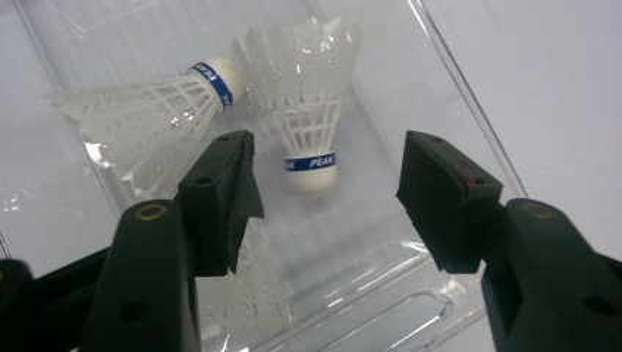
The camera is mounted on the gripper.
the spot at pixel (273, 166) vs the spot at pixel (77, 267), which is further away
The spot at pixel (273, 166)
the spot at pixel (269, 176) vs the spot at pixel (427, 148), which is further away
The spot at pixel (269, 176)
the spot at pixel (101, 178) vs the spot at pixel (244, 176), which is further away
The spot at pixel (101, 178)
If I'm looking through this camera, how far away is the spot at pixel (459, 305) in millimetres?
Approx. 186 mm
How far do you reckon the spot at pixel (77, 267) is from the spot at pixel (244, 176) in millimetres?
Approx. 50 mm
Give me the direct distance from the spot at pixel (101, 178) to the spot at pixel (269, 176). (Unit: millimetres)
Approx. 89 mm
Find the distance between the spot at pixel (459, 305) and the spot at pixel (427, 148). (Unit: millimetres)
Approx. 132 mm
